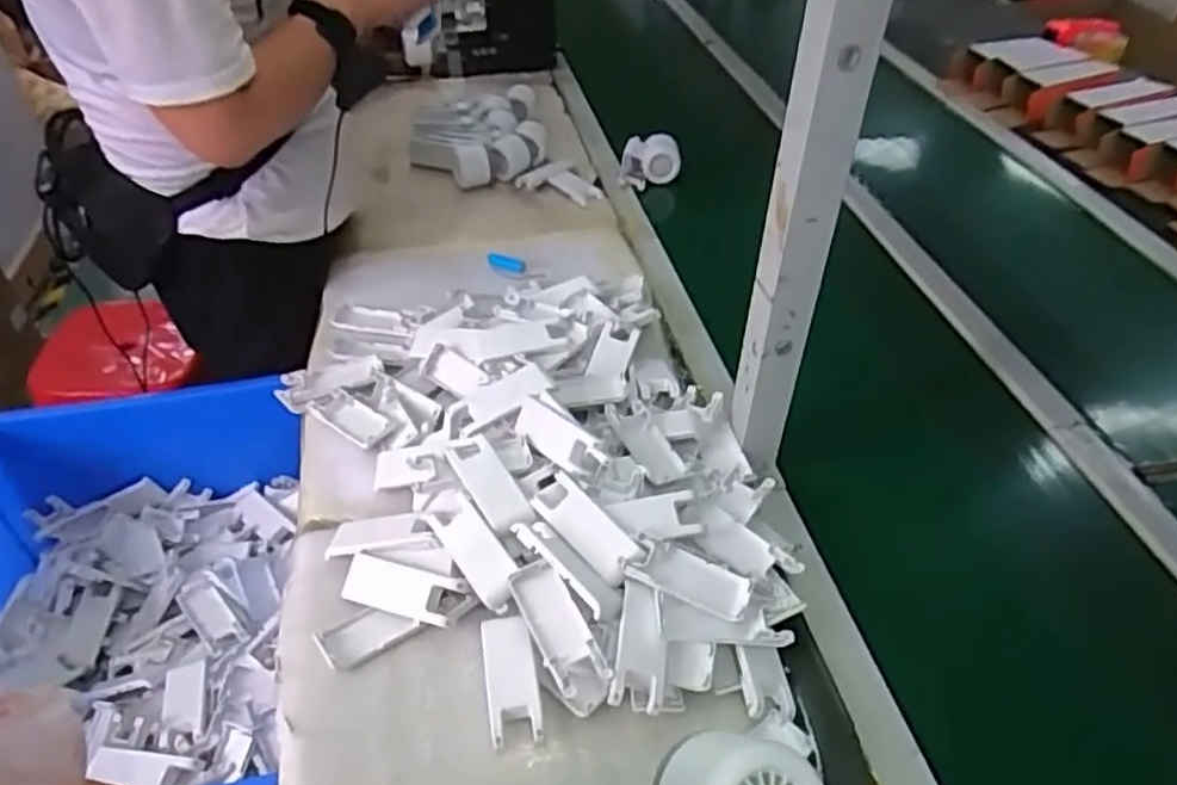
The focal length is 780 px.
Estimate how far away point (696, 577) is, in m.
0.602
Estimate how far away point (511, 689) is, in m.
0.587
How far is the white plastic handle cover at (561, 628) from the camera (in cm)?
58.6
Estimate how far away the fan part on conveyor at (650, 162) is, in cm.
117.6
